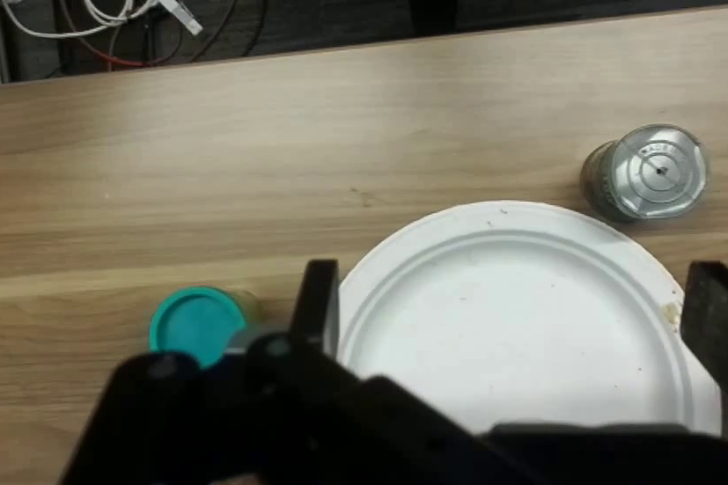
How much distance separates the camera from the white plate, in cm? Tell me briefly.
About 36.0 cm.
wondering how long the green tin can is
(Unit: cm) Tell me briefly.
It measures roughly 6.4 cm.
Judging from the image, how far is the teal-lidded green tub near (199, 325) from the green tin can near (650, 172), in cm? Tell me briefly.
I get 23.2 cm.
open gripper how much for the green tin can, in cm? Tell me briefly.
My estimate is 4.3 cm.
